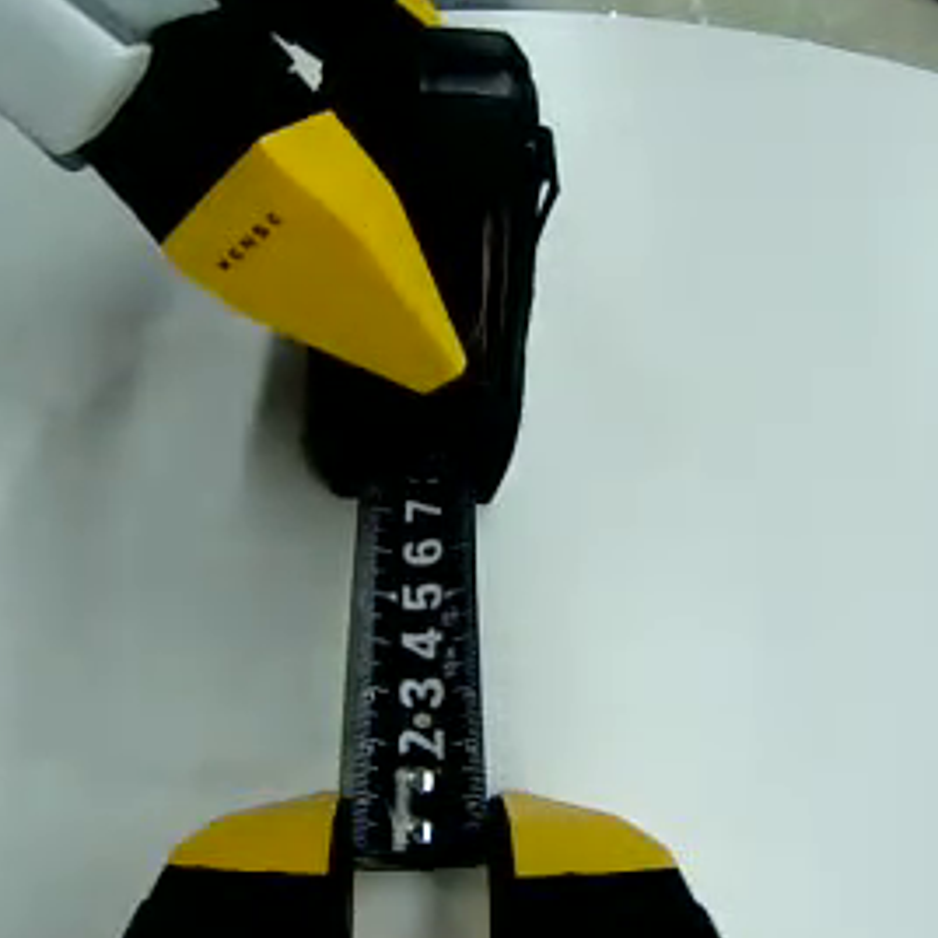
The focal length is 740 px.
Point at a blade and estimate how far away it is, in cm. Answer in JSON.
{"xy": [421, 614], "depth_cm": 13.3}
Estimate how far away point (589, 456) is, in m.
0.174
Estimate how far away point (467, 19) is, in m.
0.338
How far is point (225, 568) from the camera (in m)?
0.158
